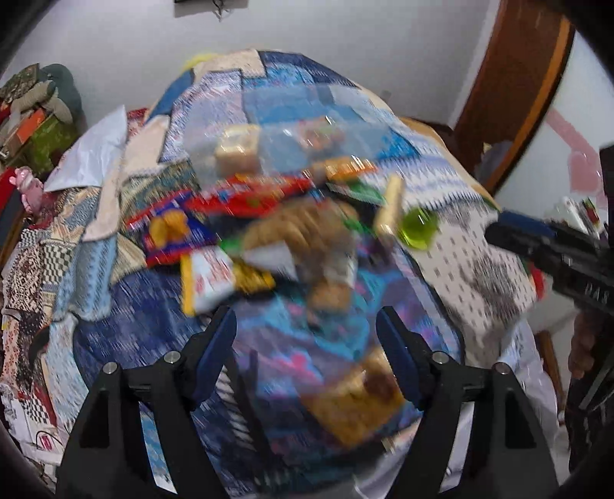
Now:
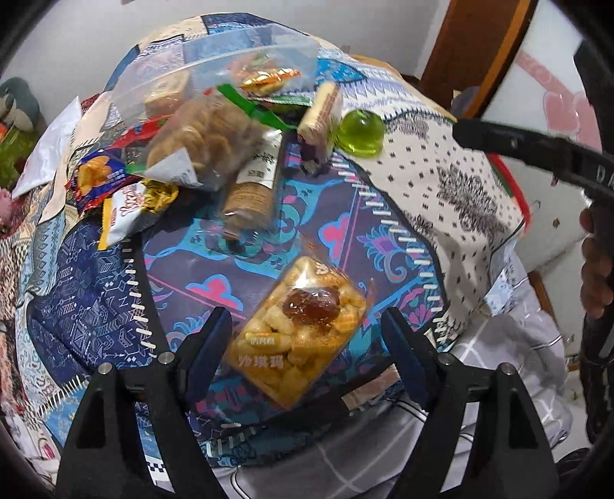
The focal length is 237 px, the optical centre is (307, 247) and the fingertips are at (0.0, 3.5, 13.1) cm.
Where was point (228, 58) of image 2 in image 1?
[297, 120]
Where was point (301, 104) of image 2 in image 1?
[376, 202]
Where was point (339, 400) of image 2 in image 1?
[379, 442]
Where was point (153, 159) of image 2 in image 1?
[249, 243]
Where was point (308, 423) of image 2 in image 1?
[353, 459]
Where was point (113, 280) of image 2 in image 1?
[187, 333]
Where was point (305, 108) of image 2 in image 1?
[379, 207]
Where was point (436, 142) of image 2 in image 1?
[474, 232]
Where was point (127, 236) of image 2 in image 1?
[214, 306]
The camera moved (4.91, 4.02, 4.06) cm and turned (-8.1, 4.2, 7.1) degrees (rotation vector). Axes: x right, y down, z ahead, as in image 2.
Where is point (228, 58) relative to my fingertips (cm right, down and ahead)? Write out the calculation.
Match in image 1: (297, 120)
Lens distortion: too large to triangulate
Depth by eye ~ 18.6 cm
Right of the camera ~ -8.7 cm
Down from the camera ~ -20.7 cm
Offset = (right, down, depth) - fingertips = (-8.7, -20.7, 18.6) - (0.0, 3.5, 13.1) = (-8.7, -24.2, 5.5) cm
Between the fingers? no
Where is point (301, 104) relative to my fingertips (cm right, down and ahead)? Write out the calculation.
Match in image 1: (376, 202)
Lens distortion: too large to triangulate
Depth by eye ~ 17.4 cm
Right of the camera ~ -0.6 cm
Down from the camera ~ -12.2 cm
Offset = (right, down, depth) - fingertips = (-0.6, -12.2, 17.4) - (0.0, 3.5, 13.1) = (-0.6, -15.7, 4.3) cm
Between the fingers? no
